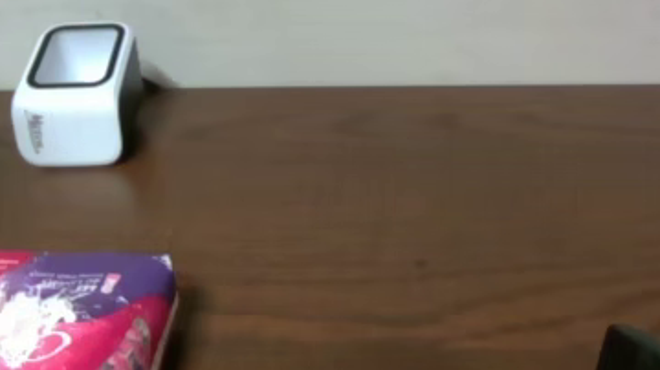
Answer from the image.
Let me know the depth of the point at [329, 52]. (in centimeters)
59.7
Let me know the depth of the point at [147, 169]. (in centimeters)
47.3
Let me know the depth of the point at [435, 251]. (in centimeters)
38.6
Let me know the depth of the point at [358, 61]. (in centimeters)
60.1
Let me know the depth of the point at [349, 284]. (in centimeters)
35.8
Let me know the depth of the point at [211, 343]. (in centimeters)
31.8
